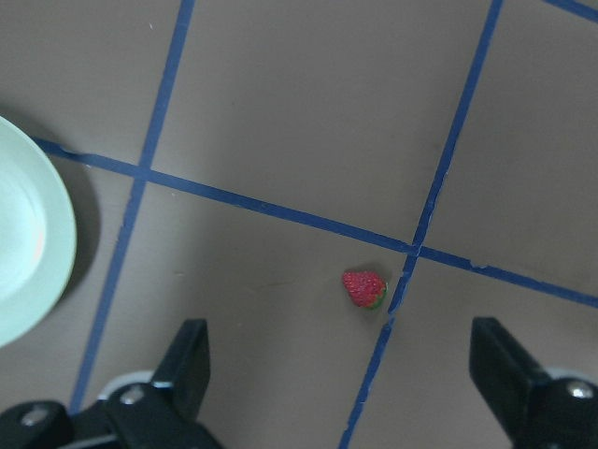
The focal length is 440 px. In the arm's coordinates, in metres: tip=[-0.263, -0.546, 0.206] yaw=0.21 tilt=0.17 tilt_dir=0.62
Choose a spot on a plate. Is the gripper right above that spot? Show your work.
Plate: pixel (38, 229)
Spot straight below the gripper: (287, 233)
Error right in the picture ≈ -0.195 m
Error up in the picture ≈ 0.011 m
Picture right, in the arm's axes = (cos(yaw), sin(yaw)) = (cos(0.21), sin(0.21)) = (0.978, 0.208)
Picture up, in the arm's axes = (-sin(yaw), cos(yaw)) = (-0.208, 0.978)
Move = error right * picture right + error up * picture up = -0.195 * (0.978, 0.208) + 0.011 * (-0.208, 0.978) = (-0.193, -0.030) m
Goal = tip + move = (-0.263, -0.546) + (-0.193, -0.030) = (-0.456, -0.576) m
Distance to move = sqrt((-0.193)^2 + (-0.030)^2) = 0.195 m
Lined up (within 0.02 m)? 0.195 >= 0.02, so no
